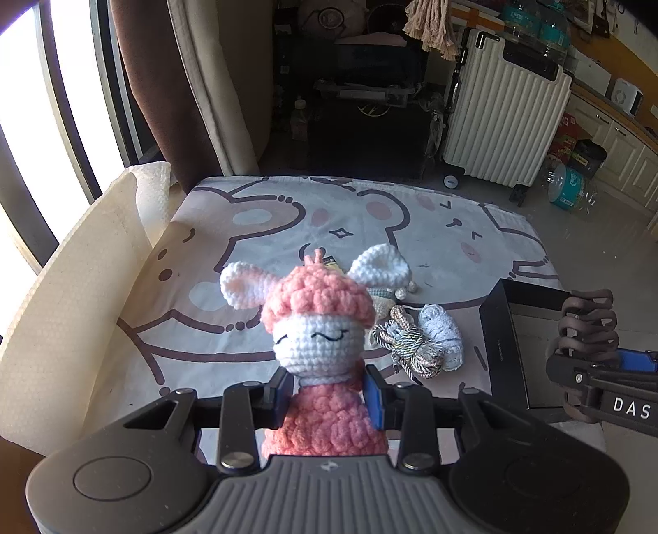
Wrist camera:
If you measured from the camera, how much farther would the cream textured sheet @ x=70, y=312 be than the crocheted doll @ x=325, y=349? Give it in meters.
Approximately 0.140 m.
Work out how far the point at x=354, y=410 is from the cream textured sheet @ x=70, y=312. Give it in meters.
Approximately 0.344 m.
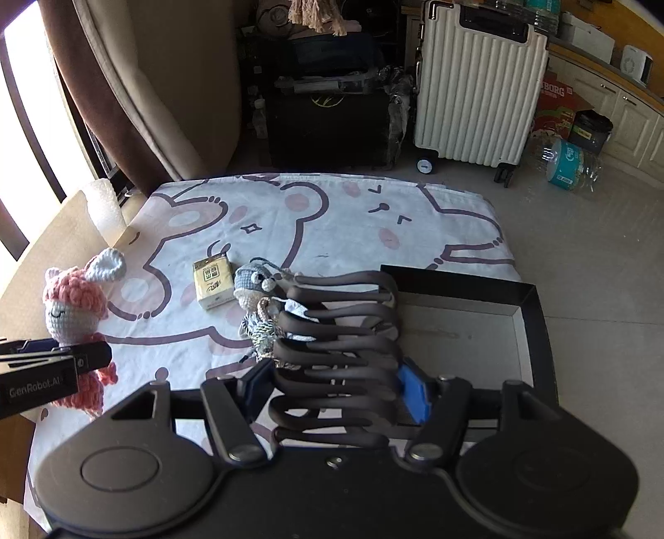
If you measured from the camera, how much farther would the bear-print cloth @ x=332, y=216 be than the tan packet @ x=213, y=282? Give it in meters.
Approximately 0.112 m.
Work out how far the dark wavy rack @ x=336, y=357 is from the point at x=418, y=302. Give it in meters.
Approximately 0.270 m.
